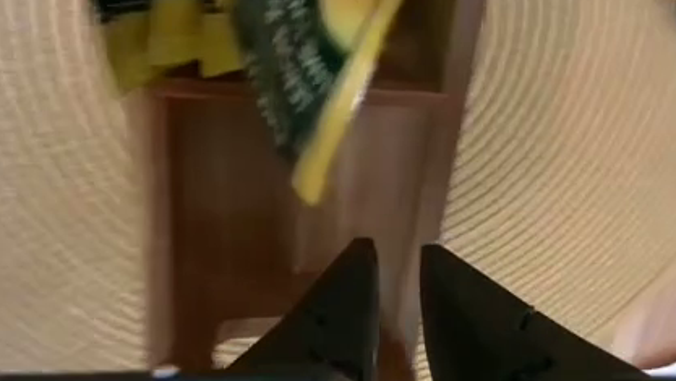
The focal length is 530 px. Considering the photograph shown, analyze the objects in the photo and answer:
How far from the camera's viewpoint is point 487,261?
0.215m

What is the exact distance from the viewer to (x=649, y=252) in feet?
0.764

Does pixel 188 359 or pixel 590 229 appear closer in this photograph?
pixel 188 359

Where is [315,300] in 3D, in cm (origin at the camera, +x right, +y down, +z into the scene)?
(-0.3, 1.6, 7.8)

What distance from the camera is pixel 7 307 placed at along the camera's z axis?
181mm

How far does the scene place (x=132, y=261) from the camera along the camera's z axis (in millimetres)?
184

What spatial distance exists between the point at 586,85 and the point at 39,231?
7.70 inches

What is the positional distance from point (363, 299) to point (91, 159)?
121 millimetres

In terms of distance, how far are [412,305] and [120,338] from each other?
0.111 m

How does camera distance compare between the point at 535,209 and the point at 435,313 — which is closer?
the point at 435,313

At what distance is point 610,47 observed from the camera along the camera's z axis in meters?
0.184

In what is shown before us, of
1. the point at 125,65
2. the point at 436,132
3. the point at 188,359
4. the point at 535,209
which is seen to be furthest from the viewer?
the point at 535,209

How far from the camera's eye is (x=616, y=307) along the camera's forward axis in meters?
0.244

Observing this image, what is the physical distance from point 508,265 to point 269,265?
0.332 feet

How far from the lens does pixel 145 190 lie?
0.570ft

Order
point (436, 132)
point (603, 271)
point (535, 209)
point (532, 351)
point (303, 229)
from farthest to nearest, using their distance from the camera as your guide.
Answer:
point (603, 271)
point (535, 209)
point (303, 229)
point (436, 132)
point (532, 351)

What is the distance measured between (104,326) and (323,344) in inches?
6.04

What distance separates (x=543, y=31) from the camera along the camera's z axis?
0.177 metres

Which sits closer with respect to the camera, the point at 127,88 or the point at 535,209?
the point at 127,88

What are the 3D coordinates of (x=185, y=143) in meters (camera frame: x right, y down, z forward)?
(-0.045, -0.014, 0.158)

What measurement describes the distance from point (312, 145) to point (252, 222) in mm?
80

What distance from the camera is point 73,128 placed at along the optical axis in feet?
0.528

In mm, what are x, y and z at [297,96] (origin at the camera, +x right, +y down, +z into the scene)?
(-8, -18, 99)
